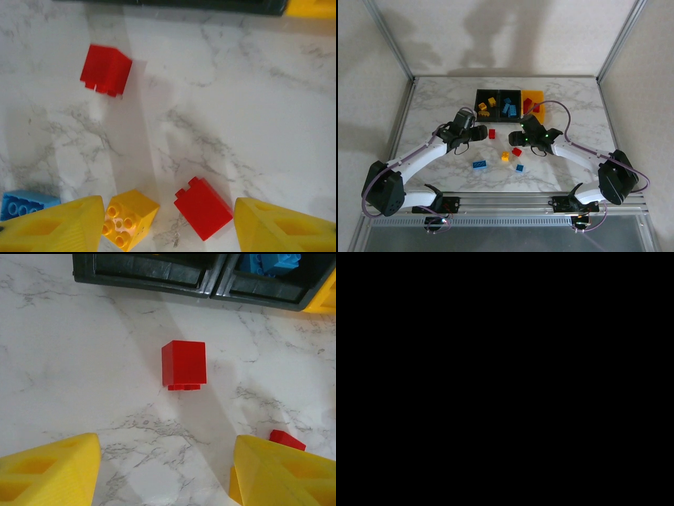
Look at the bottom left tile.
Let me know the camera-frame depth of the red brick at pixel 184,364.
Close to 7.4 inches.
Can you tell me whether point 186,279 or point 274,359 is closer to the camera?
The nearer one is point 186,279.
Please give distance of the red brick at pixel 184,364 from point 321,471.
5.3 inches or so.
